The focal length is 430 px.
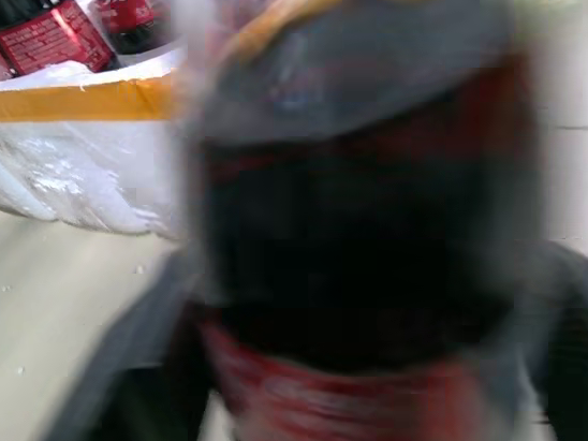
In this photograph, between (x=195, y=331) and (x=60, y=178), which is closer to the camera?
(x=195, y=331)

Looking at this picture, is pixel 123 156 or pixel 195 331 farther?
pixel 123 156

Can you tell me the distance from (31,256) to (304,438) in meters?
0.269

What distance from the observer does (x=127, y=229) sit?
23.6cm

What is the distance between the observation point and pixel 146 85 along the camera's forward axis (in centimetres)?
15.2

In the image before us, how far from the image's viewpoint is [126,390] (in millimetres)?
59

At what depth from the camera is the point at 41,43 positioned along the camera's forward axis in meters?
0.205

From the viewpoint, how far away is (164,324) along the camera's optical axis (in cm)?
6.4

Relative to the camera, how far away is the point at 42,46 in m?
0.206

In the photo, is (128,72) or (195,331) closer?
(195,331)

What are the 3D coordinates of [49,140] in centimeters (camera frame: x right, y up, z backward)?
(-11.4, 3.8, -19.9)

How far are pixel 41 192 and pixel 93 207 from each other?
0.129 feet

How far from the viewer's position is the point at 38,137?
0.202 meters

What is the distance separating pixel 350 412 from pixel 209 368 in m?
0.025

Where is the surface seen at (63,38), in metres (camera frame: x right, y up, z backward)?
(-0.116, 0.092, -0.213)

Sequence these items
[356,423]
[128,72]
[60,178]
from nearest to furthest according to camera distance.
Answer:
1. [356,423]
2. [128,72]
3. [60,178]

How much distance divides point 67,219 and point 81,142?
0.091 m

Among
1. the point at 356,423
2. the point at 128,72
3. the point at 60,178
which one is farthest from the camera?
the point at 60,178

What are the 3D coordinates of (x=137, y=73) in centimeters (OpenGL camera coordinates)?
(-5.7, 5.4, -15.4)

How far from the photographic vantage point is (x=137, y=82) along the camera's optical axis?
0.152 metres

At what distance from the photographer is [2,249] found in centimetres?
28.3

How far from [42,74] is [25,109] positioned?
1.8cm
